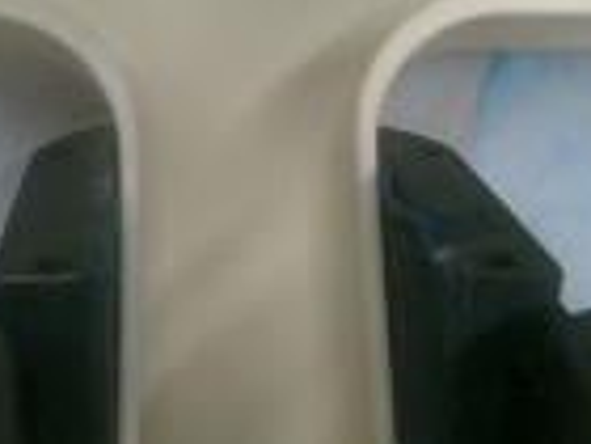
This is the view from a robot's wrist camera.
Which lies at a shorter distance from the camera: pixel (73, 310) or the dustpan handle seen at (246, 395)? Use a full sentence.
In this photo, of pixel (73, 310) and the dustpan handle seen at (246, 395), the one closer to the camera is pixel (73, 310).

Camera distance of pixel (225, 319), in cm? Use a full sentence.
Seen from the camera, pixel (225, 319) lies at a depth of 9.9 centimeters.

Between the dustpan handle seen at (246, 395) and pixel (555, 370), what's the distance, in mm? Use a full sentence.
Taking depth into account, the dustpan handle seen at (246, 395) and pixel (555, 370) are 37 millimeters apart.

